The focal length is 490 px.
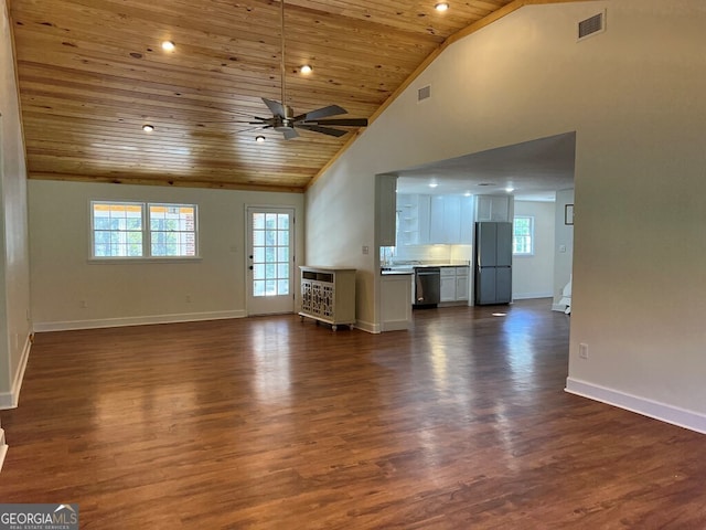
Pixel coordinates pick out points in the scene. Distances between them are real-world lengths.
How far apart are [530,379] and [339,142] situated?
4367 mm

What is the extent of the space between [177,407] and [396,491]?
2.03 meters

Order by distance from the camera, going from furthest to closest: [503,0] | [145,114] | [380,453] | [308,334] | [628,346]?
[308,334]
[145,114]
[503,0]
[628,346]
[380,453]

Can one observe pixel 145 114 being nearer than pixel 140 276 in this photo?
Yes

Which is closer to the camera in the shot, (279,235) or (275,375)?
(275,375)

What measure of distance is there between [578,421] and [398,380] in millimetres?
1566

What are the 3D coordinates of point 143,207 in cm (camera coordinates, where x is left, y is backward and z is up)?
(328, -764, 91)

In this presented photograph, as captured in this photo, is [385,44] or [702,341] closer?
[702,341]

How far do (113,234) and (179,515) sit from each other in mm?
6146

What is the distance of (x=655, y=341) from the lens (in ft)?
11.6

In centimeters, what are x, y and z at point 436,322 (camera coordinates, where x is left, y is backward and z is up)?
(-132, -772, -92)

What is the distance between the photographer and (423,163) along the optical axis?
18.7 feet

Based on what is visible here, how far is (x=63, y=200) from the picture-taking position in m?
7.06

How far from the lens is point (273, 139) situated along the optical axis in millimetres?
6750

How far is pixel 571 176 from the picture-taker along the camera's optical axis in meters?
6.71

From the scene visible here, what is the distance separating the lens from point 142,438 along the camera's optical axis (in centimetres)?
316

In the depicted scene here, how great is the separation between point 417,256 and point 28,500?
825 centimetres

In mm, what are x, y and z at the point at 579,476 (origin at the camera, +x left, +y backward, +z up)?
(-1241, -2664, -1157)

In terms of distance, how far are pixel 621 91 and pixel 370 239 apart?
12.2 feet

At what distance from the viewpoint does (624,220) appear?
370 cm

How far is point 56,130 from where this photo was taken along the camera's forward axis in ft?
19.4

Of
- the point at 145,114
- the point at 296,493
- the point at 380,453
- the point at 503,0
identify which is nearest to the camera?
the point at 296,493

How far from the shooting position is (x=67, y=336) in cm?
660
